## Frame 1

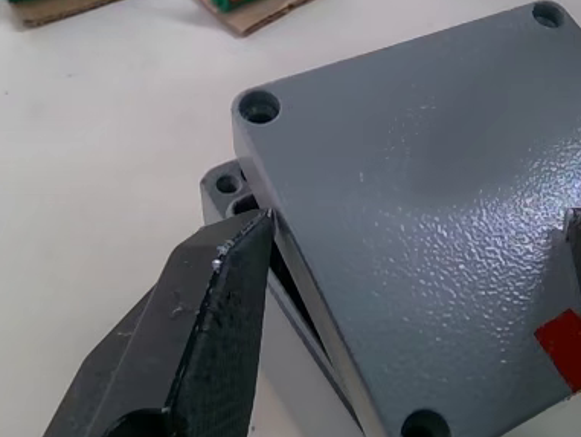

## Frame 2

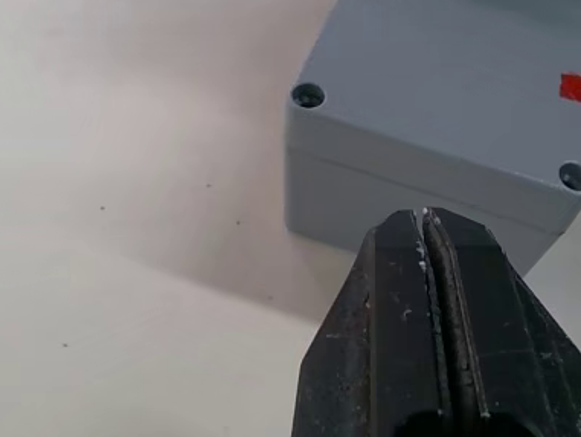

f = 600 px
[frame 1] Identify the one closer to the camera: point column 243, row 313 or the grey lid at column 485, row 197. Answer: Point column 243, row 313.
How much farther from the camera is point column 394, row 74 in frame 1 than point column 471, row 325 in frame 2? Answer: 2.1 inches.
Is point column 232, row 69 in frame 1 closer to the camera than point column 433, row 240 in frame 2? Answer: No.
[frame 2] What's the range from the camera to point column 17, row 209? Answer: 7.3 inches.
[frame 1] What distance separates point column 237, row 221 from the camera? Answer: 3.8 inches.
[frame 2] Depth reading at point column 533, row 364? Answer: 2.4 inches.
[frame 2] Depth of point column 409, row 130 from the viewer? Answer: 5.2 inches.
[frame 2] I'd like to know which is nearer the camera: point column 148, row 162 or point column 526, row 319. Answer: Point column 526, row 319.
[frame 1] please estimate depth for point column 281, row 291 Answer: 4.5 inches.
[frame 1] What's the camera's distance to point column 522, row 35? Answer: 4.8 inches.
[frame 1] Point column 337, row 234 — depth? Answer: 4.0 inches.
